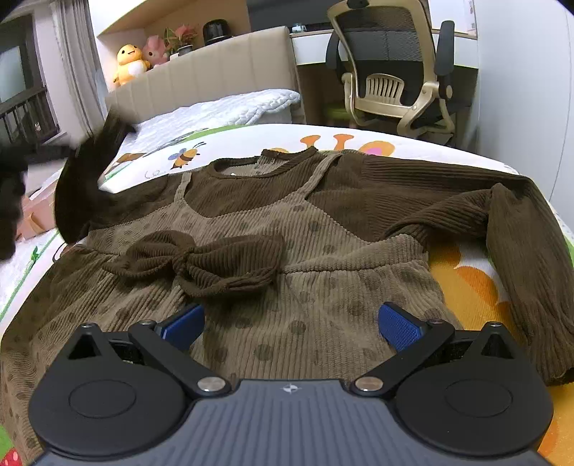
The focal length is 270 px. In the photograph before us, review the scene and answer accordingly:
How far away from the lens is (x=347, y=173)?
244 millimetres

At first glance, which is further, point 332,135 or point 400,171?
point 332,135

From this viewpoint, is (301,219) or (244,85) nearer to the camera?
(301,219)

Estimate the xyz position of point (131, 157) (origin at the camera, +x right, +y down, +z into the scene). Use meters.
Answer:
(-0.442, -0.240, 0.621)

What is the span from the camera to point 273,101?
3.022 feet

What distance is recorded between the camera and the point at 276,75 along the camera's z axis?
1.110 meters

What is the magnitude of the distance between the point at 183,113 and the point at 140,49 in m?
1.131

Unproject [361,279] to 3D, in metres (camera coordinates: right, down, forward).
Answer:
(0.039, 0.020, 0.144)

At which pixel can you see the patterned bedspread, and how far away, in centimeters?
(466, 272), 15.6 centimeters

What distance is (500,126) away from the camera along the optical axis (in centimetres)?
77.0

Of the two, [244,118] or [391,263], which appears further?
[244,118]

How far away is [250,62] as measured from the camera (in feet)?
3.589

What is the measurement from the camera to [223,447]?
3.7 centimetres

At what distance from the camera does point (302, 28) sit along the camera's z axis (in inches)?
43.88

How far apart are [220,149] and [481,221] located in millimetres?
397

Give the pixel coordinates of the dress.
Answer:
(287, 229)

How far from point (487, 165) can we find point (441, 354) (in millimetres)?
316

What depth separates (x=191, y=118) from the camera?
903 mm

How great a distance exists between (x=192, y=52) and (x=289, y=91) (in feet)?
2.123
